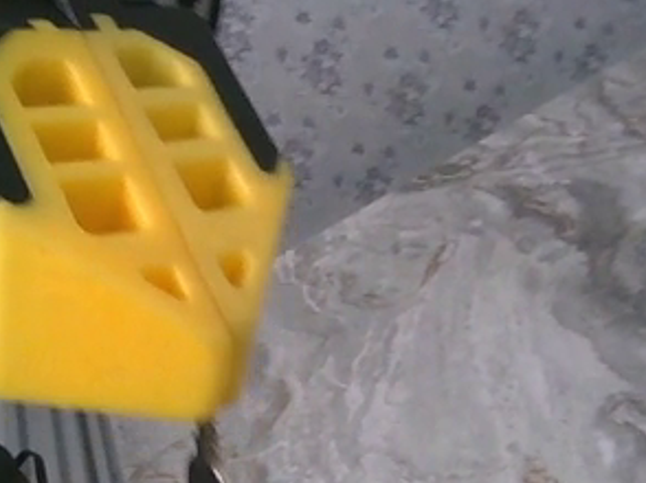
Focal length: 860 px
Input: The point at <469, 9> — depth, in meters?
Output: 0.750m
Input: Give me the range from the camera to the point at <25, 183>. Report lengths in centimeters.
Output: 11.4cm
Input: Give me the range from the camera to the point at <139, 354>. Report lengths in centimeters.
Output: 11.5cm
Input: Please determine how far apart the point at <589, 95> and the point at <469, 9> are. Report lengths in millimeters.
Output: 126mm
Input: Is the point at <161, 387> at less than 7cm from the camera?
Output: no
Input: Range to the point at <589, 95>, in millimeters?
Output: 714mm
